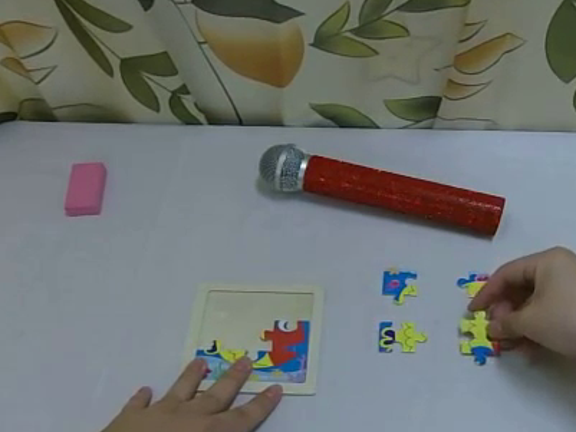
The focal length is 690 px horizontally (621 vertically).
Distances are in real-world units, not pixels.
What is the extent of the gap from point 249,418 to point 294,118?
0.354 metres

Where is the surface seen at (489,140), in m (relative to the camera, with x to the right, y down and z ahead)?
(0.209, -0.087, 0.698)

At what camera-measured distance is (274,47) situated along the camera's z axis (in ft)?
2.095

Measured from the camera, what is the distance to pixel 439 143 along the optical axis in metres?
0.695

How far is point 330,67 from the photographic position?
0.659 metres

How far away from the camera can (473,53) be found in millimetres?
622

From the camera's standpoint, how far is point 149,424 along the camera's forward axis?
45.2 cm

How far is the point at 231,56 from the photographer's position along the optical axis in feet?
2.215

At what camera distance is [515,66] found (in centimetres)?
64.5

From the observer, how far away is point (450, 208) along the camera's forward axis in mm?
608

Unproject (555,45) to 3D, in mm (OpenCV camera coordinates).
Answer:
(244, -172, 610)

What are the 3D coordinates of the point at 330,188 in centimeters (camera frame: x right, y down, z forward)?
(4.1, -2.8, 64.4)

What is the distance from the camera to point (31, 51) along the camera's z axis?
0.716m
